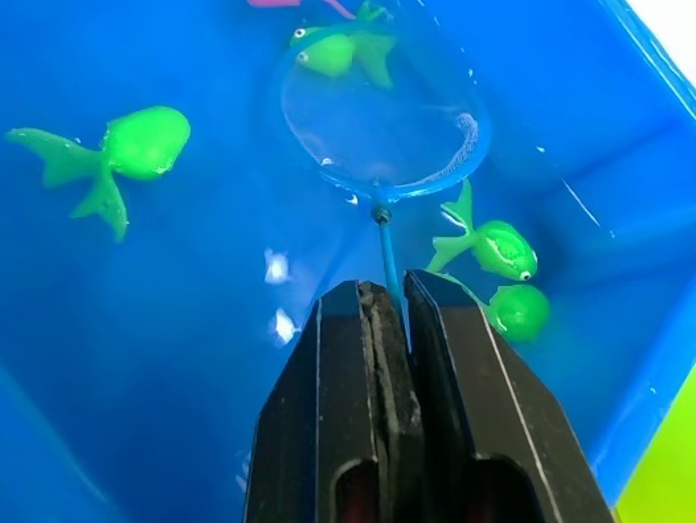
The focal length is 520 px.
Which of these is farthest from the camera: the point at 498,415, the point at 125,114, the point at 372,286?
the point at 125,114

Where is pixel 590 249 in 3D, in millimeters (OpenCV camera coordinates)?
(87, -4, 185)

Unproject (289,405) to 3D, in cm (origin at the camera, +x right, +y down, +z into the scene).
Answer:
(-0.7, 1.7, 6.3)

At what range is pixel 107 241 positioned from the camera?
0.445 feet

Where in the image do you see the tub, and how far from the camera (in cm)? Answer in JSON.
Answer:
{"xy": [670, 207], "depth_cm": 16.6}

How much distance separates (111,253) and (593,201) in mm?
157

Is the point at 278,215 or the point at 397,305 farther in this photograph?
the point at 278,215

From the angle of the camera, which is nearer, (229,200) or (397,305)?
(397,305)

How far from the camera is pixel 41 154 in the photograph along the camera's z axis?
0.440 ft

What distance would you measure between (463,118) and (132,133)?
0.355ft

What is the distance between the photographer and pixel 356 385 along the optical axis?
6.3cm

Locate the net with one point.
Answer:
(384,122)

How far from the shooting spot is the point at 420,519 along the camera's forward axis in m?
0.063

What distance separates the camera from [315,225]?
0.510 ft

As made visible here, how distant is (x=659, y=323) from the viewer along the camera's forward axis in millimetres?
127

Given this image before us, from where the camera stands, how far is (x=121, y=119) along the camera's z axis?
0.141 meters

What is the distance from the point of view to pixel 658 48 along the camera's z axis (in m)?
0.154

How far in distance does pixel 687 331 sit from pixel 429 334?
8.4 centimetres

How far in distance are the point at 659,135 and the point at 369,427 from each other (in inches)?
6.00
